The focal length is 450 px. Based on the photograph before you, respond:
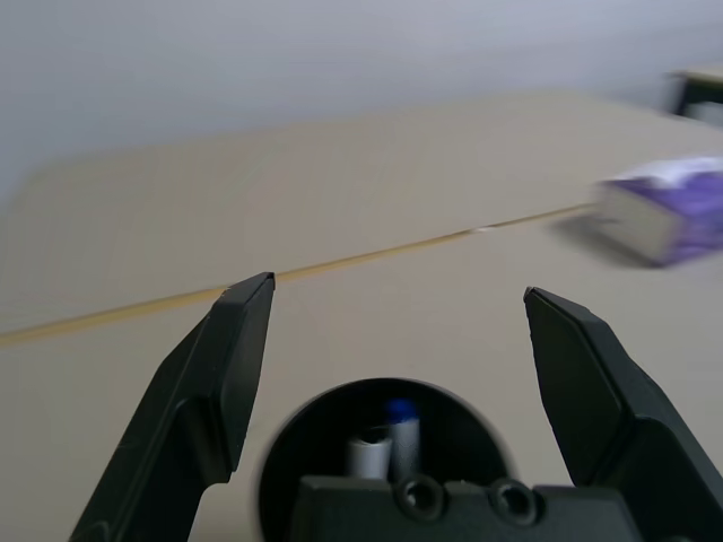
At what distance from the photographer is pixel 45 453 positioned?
292 mm

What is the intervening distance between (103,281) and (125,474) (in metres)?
0.463

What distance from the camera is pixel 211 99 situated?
0.819 meters

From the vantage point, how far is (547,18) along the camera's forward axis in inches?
37.82

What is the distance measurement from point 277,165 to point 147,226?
0.231 m

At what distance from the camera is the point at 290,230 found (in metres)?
0.532

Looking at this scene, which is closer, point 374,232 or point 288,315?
point 288,315

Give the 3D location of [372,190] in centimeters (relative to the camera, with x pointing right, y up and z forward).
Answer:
(1.5, 11.5, 61.5)

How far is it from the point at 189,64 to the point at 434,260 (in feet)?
2.005

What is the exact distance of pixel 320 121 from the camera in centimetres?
89.7

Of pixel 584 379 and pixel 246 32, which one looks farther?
pixel 246 32

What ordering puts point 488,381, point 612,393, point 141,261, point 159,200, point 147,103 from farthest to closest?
1. point 147,103
2. point 159,200
3. point 141,261
4. point 488,381
5. point 612,393

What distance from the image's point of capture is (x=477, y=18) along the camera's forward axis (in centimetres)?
91.2

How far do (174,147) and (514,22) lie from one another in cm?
74.3

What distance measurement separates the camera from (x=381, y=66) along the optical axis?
891 millimetres

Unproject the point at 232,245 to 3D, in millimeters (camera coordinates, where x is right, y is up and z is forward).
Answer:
(-148, 32, 512)

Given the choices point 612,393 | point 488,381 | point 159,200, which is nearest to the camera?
point 612,393

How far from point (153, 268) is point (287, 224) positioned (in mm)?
160

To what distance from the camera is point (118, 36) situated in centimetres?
73.3

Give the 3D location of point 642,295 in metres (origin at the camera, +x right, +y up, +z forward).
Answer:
(0.251, -0.019, 0.397)

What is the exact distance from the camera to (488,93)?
0.996 metres

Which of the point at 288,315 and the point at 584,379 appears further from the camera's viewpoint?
the point at 288,315

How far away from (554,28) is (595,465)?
112.5cm
